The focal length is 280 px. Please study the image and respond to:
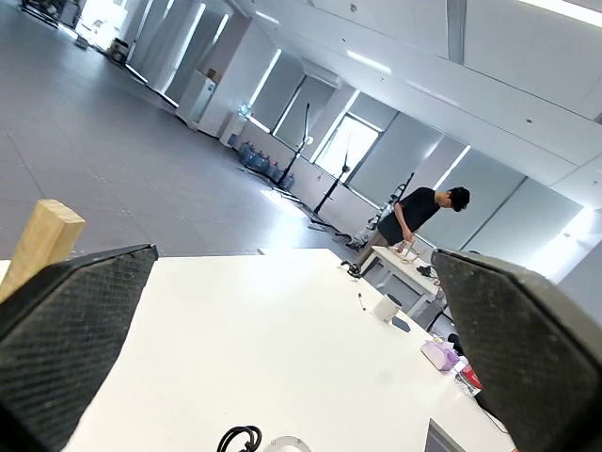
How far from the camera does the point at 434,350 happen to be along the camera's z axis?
1061 millimetres

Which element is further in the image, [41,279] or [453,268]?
[453,268]

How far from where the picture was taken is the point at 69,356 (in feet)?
0.199

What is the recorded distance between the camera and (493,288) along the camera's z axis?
6.9 cm

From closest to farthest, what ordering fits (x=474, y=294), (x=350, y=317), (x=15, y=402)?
(x=15, y=402) < (x=474, y=294) < (x=350, y=317)

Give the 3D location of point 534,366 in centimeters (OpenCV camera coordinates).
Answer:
(5.0, 2.7, 6.0)

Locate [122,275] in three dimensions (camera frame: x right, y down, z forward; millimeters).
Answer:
(-50, 10, 80)

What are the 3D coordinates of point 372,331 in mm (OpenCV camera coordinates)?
(243, 309, 965)

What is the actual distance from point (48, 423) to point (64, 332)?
1.7cm

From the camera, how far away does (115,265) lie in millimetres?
76

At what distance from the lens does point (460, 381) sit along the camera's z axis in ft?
3.457

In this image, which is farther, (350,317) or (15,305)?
(350,317)

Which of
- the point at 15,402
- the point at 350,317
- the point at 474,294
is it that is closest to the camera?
the point at 15,402

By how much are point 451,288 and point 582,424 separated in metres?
0.041

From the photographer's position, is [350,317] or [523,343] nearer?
[523,343]

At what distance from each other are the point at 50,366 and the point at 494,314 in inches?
3.80

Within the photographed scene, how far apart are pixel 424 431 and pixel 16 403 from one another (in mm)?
843

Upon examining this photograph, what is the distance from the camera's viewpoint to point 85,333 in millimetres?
67

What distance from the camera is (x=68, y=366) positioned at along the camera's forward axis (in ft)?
0.200

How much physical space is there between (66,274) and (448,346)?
130.1 centimetres

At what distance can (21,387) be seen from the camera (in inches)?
1.92

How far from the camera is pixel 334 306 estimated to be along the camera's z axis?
0.953 meters

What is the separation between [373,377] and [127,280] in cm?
78.1
